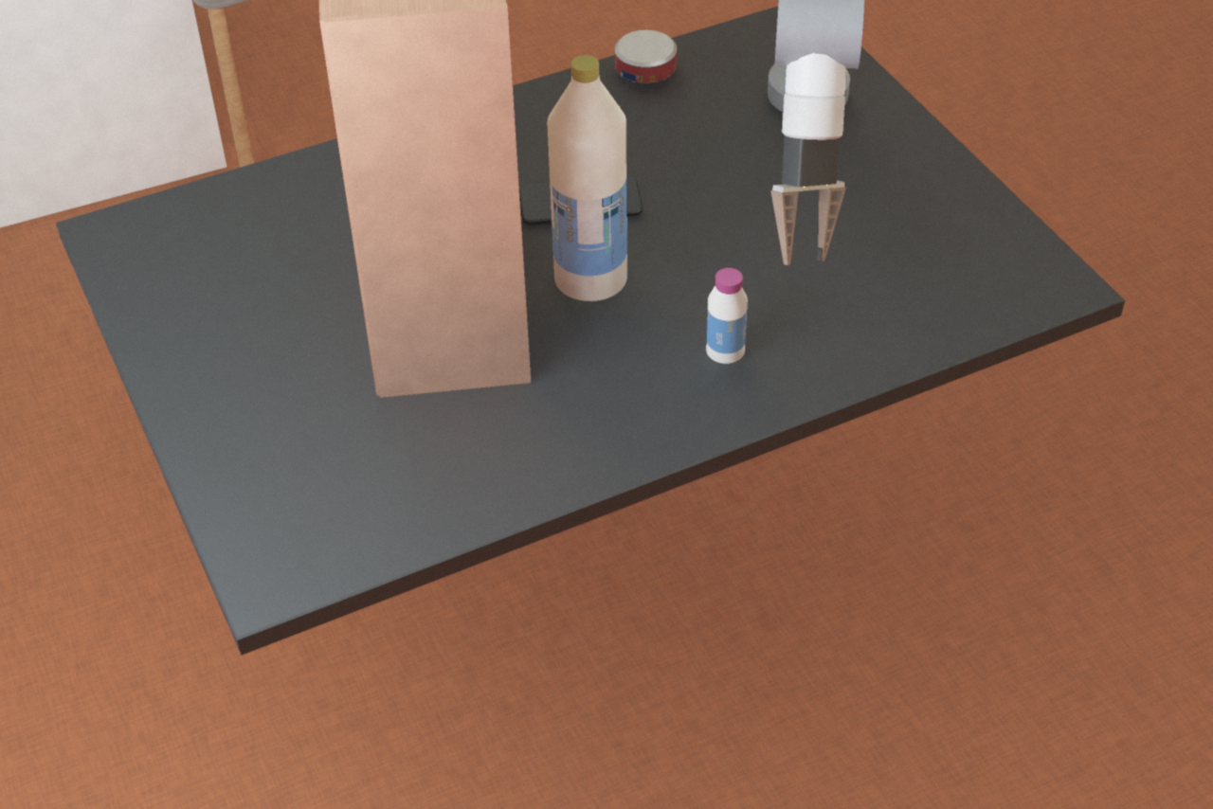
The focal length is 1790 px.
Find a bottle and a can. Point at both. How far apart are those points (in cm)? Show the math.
Bottle: pixel (727, 317), depth ≈ 201.0 cm
Can: pixel (645, 57), depth ≈ 242.5 cm
Offset in the image plane ≈ 38.3 cm
Depth offset = 242.5 − 201.0 = 41.5 cm
Straight-line distance = √(offset in the image plane² + depth offset²) = √(38.3² + 41.5²) = 56.5 cm
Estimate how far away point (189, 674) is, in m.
2.710
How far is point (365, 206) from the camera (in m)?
1.832
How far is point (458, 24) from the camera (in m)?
1.690
